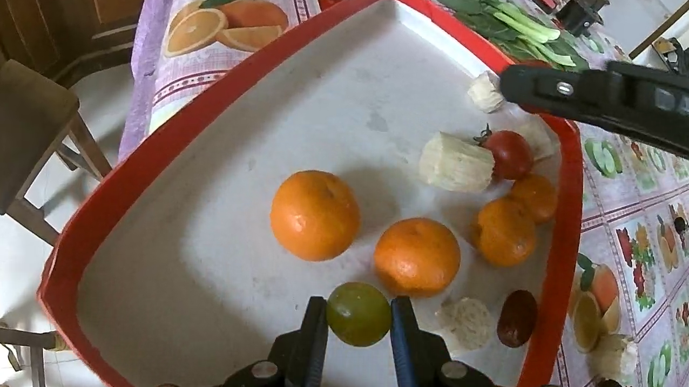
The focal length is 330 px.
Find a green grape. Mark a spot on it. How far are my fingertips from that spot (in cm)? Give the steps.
Where the fingertips would meet: pixel (357, 306), depth ≈ 13.1 cm
Green grape: pixel (357, 310), depth ≈ 11.1 cm
Forward = object depth − fingertip depth = 11.1 − 13.1 = -2.0 cm
Right of the fingertips ≈ 0.0 cm
Down from the fingertips ≈ -0.4 cm
Total distance = √(forward² + right² + down²) = √((-2.0)² + 0.0² + (-0.4)²) = 2.0 cm
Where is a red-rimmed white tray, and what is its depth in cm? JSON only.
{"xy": [168, 278], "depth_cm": 11.4}
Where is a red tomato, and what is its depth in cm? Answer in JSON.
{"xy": [511, 149], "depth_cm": 17.9}
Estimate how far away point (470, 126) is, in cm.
21.1
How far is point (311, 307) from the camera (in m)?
0.109
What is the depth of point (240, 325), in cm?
11.9
